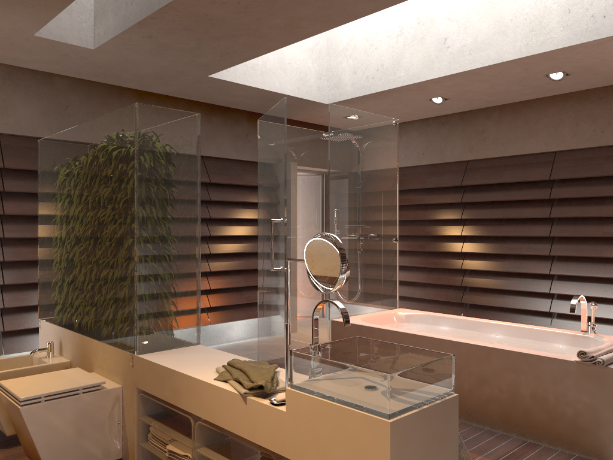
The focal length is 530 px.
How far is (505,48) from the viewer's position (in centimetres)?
408

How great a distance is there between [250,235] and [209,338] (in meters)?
1.23

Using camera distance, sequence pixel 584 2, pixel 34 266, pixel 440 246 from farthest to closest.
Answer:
1. pixel 440 246
2. pixel 34 266
3. pixel 584 2

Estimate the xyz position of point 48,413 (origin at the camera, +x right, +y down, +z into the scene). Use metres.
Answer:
(-1.16, 0.83, 2.39)

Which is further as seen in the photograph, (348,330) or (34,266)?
(34,266)

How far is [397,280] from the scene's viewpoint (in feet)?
15.7

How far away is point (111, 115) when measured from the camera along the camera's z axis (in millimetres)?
2723

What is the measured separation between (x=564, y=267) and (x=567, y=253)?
14 cm

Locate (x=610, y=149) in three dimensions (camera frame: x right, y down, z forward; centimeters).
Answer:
(288, -76, 503)

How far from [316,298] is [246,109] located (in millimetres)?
2152

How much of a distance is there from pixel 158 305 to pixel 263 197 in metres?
2.14

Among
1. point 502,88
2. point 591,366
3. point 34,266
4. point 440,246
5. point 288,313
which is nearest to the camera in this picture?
point 288,313

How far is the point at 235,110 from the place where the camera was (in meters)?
5.96

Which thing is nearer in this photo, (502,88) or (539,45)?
(539,45)

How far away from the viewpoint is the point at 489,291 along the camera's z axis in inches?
230

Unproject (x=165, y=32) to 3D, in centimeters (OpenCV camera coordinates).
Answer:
(-92, -130, 348)

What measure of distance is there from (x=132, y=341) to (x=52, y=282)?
1.14m

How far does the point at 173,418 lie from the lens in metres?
2.51

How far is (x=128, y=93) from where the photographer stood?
5.09 m

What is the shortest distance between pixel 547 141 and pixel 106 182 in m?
4.42

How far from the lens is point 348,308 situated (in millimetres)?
4327

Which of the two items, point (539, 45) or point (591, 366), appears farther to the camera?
point (539, 45)

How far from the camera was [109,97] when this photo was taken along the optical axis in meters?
4.97
